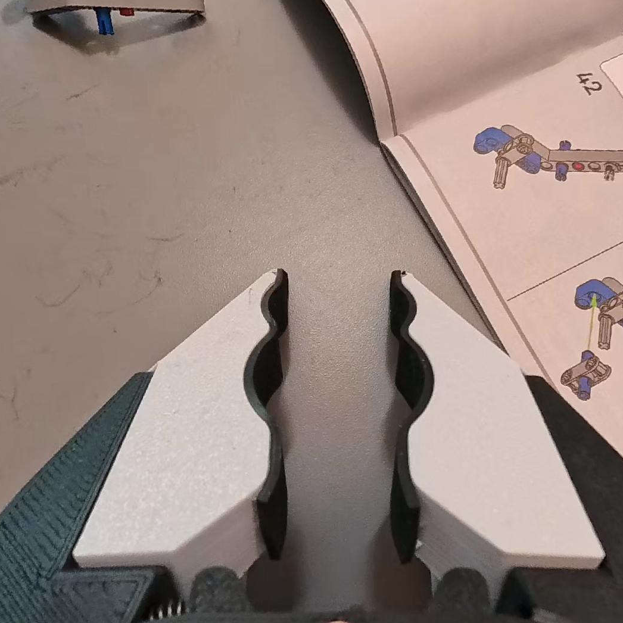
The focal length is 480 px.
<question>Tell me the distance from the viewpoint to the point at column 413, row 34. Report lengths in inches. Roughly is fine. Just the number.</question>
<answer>6</answer>
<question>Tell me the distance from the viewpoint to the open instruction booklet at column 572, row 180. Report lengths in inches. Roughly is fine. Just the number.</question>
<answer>6</answer>
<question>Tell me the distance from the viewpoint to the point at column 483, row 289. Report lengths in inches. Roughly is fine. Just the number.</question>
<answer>6</answer>
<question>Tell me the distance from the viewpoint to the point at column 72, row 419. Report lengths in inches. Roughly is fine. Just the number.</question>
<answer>6</answer>
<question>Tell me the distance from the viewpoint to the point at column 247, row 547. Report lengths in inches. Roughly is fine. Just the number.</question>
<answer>3</answer>
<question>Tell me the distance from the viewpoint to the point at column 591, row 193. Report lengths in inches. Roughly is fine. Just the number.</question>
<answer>6</answer>
